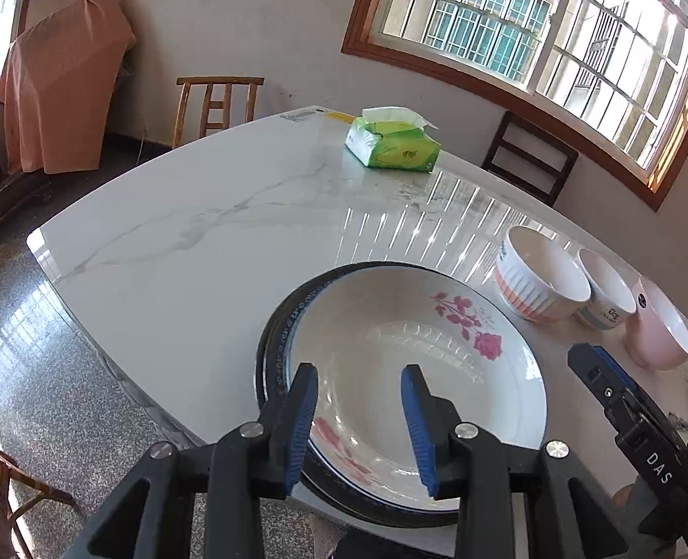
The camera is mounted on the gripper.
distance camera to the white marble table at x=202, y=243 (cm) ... 26.8
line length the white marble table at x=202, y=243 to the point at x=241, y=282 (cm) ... 6.6
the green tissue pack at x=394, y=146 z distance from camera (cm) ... 44.0
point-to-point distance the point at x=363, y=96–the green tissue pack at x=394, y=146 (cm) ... 85.1
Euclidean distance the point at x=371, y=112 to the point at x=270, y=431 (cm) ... 48.0
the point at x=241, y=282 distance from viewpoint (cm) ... 24.3
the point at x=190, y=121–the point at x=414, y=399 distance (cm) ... 176.2
